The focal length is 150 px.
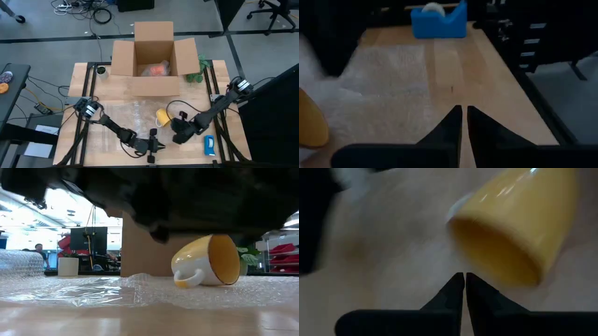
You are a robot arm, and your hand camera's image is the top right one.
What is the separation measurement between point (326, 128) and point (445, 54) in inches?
7.57

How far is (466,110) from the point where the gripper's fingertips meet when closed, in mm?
67

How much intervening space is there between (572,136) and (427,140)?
153 mm

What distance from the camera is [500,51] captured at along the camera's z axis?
26.5 cm

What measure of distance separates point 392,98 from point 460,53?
138 mm

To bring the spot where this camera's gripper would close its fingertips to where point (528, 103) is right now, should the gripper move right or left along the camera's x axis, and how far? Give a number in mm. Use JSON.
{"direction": "right", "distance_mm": 81}

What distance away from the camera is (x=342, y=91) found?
21.6 centimetres

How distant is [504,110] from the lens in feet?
0.556

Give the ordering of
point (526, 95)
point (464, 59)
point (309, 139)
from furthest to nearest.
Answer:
point (464, 59), point (526, 95), point (309, 139)

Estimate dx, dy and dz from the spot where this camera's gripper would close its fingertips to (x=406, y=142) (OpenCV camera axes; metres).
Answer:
(-0.055, 0.040, 0.046)

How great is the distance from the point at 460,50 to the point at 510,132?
8.78 inches

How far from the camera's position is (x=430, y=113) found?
18.1cm

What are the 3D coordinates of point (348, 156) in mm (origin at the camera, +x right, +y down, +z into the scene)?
(-23, 16, 34)

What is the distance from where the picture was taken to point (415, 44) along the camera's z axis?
0.304 meters

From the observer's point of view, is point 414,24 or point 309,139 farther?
point 414,24

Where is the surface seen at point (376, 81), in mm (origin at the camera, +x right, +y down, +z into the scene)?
(-112, -7, 231)

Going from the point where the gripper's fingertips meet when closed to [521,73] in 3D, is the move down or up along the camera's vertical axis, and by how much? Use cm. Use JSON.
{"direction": "up", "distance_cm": 3.6}

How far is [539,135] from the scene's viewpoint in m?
0.146

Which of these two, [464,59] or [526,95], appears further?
[464,59]

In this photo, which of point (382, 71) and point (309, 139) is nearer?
point (309, 139)

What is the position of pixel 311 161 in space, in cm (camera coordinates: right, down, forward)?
(-13.2, 7.2, 14.3)

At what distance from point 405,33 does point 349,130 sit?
24.2cm

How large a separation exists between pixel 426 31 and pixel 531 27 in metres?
0.264

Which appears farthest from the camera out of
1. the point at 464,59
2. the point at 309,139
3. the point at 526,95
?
the point at 464,59

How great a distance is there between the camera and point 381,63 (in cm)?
26.6

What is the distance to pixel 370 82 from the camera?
0.231 m

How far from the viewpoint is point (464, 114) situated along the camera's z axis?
9.9 centimetres
